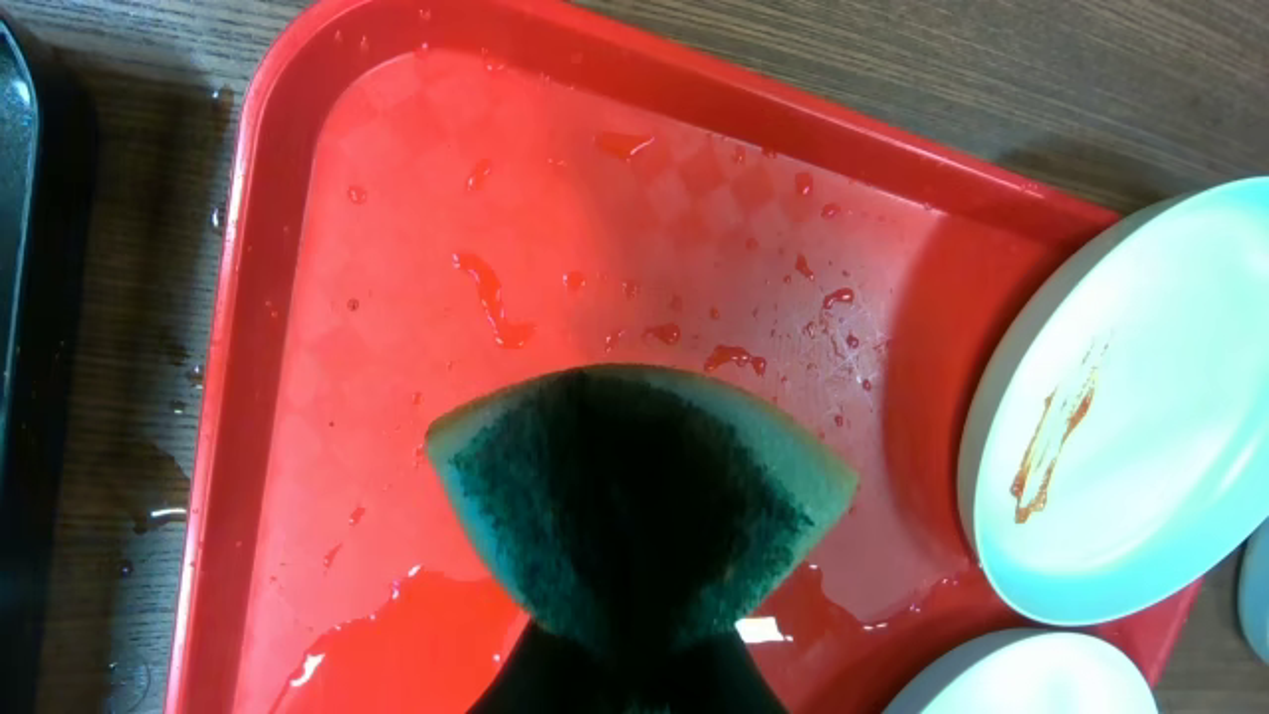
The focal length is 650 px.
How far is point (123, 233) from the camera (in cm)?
14.9
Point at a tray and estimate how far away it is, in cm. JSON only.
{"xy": [540, 199], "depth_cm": 17.4}
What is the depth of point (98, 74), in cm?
14.1
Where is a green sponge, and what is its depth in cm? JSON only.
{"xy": [649, 494], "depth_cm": 6.2}
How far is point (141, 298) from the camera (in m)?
0.153
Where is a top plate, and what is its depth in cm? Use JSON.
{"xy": [1113, 447], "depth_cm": 26.2}
